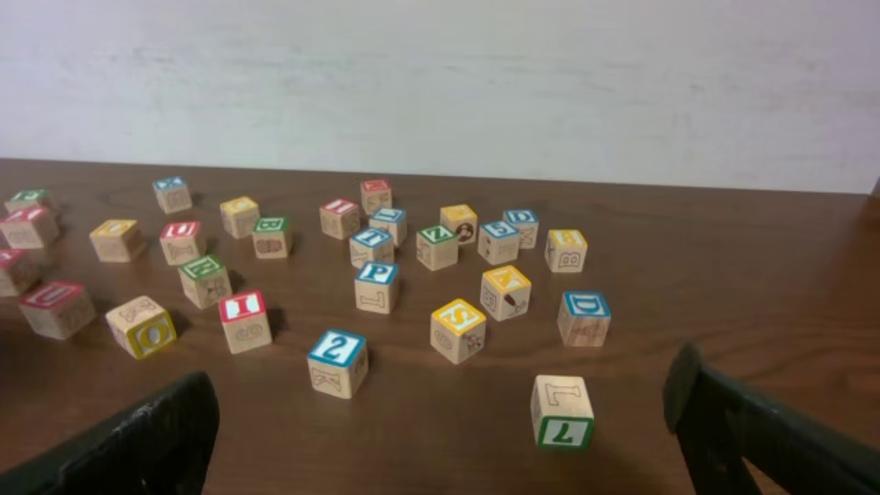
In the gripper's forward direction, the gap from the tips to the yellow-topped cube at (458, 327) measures 0.184 meters.
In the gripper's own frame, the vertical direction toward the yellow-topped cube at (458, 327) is down.
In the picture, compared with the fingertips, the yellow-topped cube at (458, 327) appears higher.
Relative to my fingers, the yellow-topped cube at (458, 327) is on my right.
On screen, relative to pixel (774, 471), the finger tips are higher.
